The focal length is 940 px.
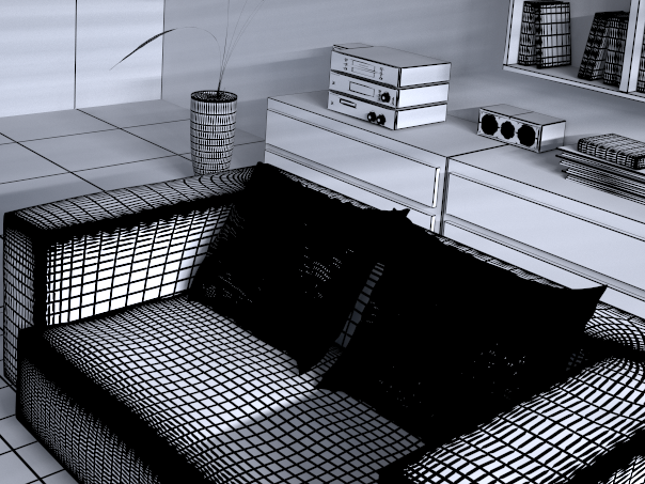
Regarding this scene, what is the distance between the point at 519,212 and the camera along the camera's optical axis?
3398 mm

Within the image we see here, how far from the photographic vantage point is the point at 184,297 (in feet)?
8.91

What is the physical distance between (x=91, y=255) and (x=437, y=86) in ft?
6.58

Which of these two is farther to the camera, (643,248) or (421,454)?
(643,248)

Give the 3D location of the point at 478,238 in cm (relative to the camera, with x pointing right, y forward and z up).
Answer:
(59, 357, 1)

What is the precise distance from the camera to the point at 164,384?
226 centimetres

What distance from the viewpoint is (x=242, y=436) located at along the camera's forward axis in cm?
208

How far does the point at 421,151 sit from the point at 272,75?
68.6 inches

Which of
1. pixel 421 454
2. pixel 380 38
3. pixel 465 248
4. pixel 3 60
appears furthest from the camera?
pixel 3 60

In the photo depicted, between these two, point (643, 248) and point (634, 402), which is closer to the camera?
point (634, 402)

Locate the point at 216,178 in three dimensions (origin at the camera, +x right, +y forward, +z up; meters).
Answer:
(-0.32, 2.88, 0.19)

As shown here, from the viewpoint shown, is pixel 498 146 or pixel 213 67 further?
pixel 213 67

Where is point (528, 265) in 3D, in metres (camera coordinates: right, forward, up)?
(0.74, 3.42, -0.08)

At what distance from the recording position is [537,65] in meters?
3.61

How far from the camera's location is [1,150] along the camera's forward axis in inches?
193

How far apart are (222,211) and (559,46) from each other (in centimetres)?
168

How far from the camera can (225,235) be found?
259 cm

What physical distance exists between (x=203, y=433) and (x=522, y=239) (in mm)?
1700

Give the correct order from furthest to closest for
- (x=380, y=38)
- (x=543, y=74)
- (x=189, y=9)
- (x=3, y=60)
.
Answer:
1. (x=189, y=9)
2. (x=3, y=60)
3. (x=380, y=38)
4. (x=543, y=74)

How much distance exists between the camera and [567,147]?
3.47m

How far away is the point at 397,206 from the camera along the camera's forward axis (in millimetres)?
3866

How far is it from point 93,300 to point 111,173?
2187mm

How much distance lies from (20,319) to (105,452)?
566 mm
